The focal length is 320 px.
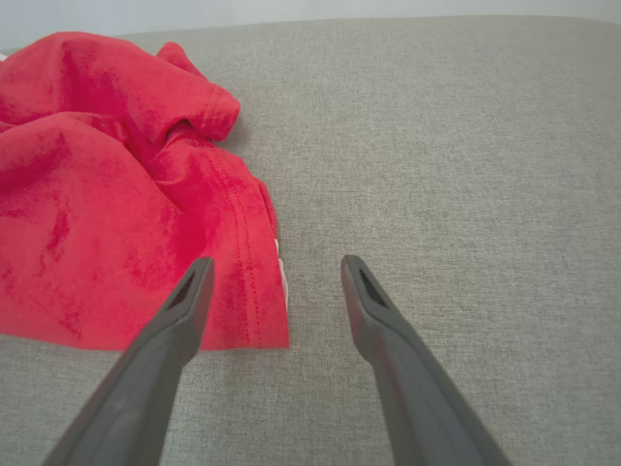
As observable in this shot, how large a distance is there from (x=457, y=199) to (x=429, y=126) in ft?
0.212

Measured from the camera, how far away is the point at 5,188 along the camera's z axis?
0.162m

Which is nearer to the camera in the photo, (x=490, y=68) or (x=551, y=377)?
(x=551, y=377)

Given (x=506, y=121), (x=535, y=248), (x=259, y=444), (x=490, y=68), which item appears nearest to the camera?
(x=259, y=444)

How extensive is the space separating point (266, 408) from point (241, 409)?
11mm

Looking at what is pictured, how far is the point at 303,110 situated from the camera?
239 millimetres

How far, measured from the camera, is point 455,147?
216mm

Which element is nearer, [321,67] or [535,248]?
[535,248]

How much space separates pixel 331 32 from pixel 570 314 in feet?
0.999

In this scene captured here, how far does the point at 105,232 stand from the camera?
6.14 inches

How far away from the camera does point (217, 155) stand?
183 millimetres

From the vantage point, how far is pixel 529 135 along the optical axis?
223mm

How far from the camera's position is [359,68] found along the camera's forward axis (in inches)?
10.71

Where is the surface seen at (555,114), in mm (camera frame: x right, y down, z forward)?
(175, -85, 238)

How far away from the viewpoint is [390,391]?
72 mm

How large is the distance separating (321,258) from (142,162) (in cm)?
12.6

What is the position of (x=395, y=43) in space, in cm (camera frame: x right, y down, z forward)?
(7.6, -17.0, 30.1)

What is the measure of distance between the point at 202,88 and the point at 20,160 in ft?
0.351

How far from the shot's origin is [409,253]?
17.3 centimetres

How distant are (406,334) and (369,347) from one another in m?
0.012

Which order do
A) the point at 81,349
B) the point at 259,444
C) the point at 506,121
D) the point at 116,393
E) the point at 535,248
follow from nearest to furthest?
1. the point at 116,393
2. the point at 259,444
3. the point at 81,349
4. the point at 535,248
5. the point at 506,121

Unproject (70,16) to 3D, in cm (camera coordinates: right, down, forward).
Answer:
(-39.3, -35.7, 50.0)

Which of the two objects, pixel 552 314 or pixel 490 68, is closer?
pixel 552 314
